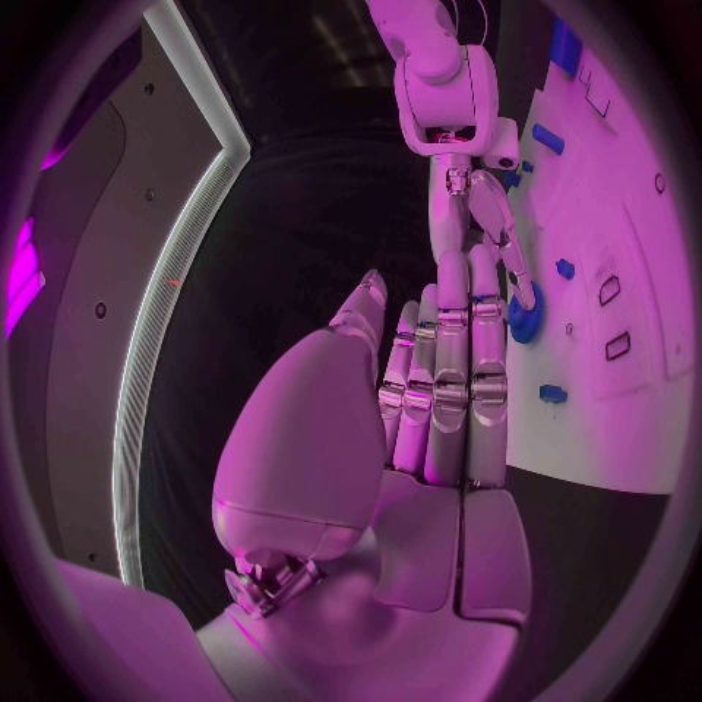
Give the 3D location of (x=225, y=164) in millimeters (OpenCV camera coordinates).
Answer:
(-1087, -1257, 1160)

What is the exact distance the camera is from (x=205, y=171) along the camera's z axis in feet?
3.411

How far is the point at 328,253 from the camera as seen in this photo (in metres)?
0.805

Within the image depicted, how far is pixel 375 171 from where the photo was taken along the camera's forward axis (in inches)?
33.77

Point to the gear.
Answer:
[524,313]

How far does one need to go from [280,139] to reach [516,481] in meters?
2.055

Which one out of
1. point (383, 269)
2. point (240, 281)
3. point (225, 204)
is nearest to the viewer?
point (383, 269)

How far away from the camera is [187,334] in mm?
959

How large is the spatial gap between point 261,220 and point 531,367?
128.6 centimetres

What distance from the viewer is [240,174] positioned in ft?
4.158

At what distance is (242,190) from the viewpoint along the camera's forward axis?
1169 millimetres

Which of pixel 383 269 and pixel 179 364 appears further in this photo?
pixel 179 364

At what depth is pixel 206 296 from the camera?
0.976 metres

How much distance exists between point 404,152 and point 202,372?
1.435 m

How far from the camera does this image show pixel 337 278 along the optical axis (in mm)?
765

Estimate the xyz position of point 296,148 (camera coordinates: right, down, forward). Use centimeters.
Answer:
(-43.3, -118.6, 111.5)

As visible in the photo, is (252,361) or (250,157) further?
(250,157)

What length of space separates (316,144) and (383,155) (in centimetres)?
54.1
